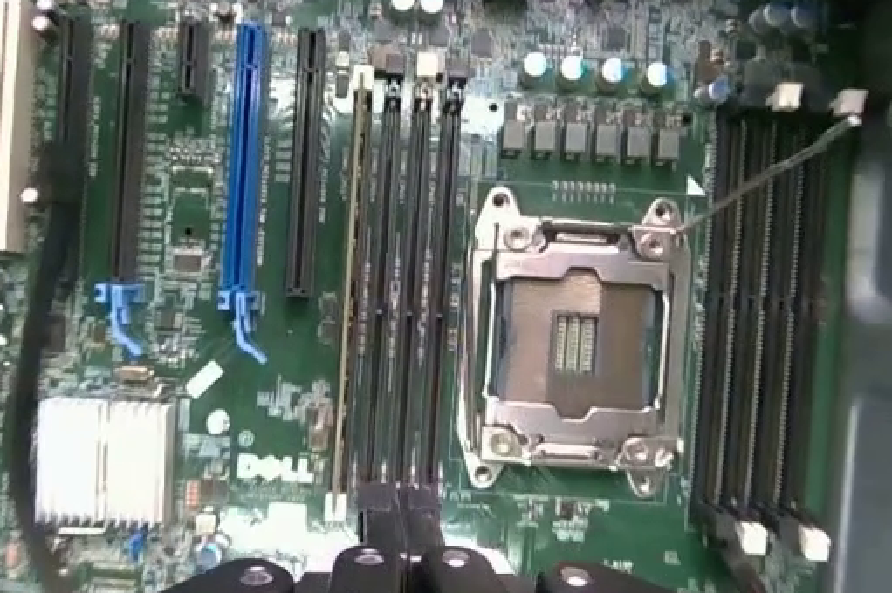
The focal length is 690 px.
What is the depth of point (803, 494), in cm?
23.5
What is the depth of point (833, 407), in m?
0.236
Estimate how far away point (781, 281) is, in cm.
23.4
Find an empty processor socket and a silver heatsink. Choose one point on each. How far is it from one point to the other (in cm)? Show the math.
Empty processor socket: pixel (569, 335), depth ≈ 23.6 cm
Silver heatsink: pixel (109, 461), depth ≈ 23.2 cm
Gap in the image plane ≈ 16.3 cm
Depth gap = 23.6 - 23.2 = 0.4 cm
Total distance = √(gap in the image plane² + depth gap²) = √(16.3² + 0.4²) = 16.3 cm
